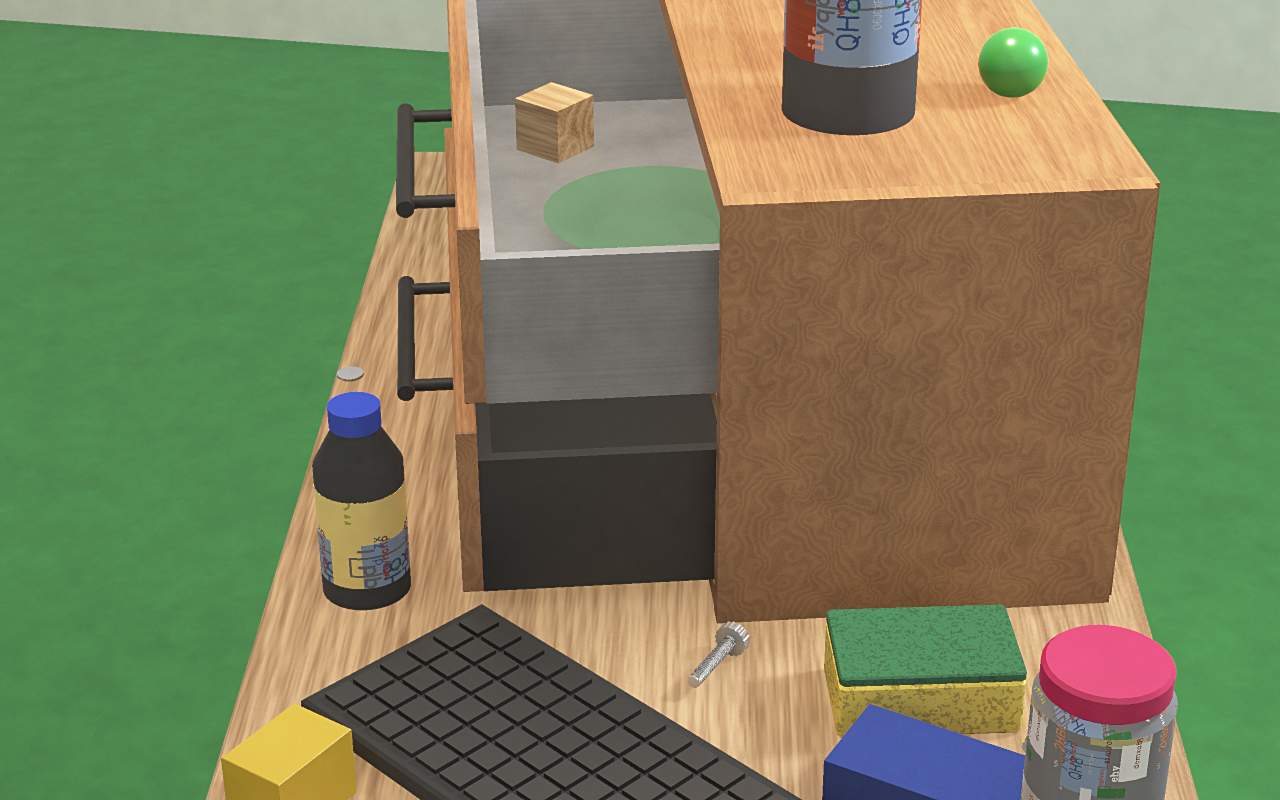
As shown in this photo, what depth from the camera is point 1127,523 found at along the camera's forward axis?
304.1 cm

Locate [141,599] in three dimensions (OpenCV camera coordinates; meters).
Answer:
(-0.636, 0.254, 2.892)

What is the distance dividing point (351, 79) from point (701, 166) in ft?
9.954

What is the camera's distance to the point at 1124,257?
121.4 cm

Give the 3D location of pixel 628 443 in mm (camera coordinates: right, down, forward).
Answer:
(-7, 28, 1451)

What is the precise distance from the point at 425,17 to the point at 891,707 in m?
3.531

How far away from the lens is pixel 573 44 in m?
1.604

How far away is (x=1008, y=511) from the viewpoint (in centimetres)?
128.7

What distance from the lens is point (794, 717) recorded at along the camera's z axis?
1.230 metres

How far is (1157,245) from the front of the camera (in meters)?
3.791

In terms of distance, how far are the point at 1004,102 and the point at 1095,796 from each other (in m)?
0.439

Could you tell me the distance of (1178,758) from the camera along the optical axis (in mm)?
1199

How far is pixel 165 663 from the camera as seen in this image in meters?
2.771

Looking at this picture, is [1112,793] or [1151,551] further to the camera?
[1151,551]

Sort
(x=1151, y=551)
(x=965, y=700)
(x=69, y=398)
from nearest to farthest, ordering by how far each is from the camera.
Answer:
1. (x=965, y=700)
2. (x=1151, y=551)
3. (x=69, y=398)

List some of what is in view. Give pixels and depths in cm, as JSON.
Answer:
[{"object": "plate", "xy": [636, 208], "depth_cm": 145.7}, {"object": "sponge", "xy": [926, 666], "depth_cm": 120.2}]

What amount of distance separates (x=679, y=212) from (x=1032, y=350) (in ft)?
0.987

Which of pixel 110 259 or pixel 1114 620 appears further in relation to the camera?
pixel 110 259
